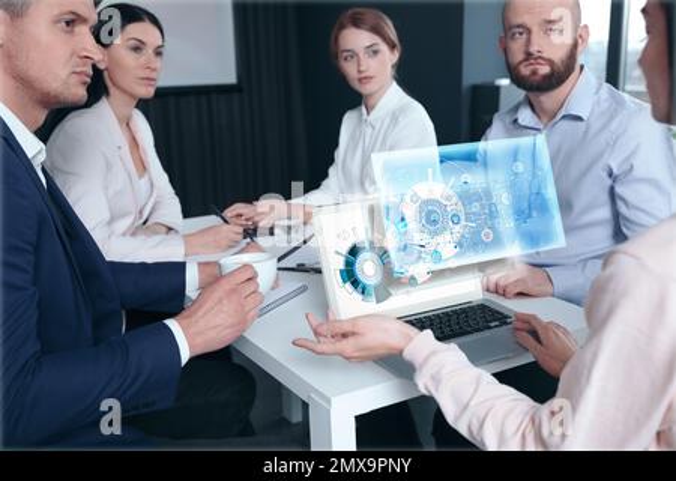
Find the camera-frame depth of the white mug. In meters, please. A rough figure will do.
1.9 meters
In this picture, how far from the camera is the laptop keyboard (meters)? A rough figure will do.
1.8 meters
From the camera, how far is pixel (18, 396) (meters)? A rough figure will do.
1.5 meters
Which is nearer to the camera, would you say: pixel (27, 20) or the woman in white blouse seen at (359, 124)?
pixel (27, 20)
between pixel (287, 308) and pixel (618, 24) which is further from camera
pixel (618, 24)
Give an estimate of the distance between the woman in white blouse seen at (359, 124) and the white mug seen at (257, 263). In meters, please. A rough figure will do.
1.4 meters
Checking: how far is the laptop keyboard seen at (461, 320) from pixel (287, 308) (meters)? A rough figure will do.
0.4 meters
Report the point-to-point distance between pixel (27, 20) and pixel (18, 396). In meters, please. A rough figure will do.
0.7 meters
